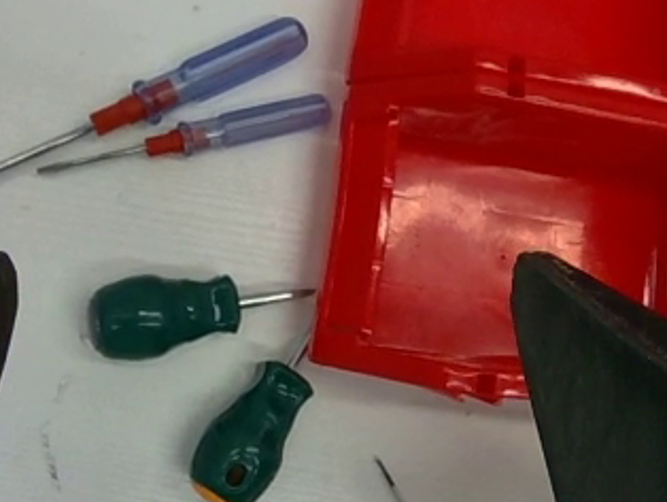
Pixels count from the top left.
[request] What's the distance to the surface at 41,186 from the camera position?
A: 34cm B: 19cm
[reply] A
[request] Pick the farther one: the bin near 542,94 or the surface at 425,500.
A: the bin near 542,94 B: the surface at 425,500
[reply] B
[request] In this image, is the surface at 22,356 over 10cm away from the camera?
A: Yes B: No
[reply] A
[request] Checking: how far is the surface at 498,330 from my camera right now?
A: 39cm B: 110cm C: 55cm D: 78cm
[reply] A
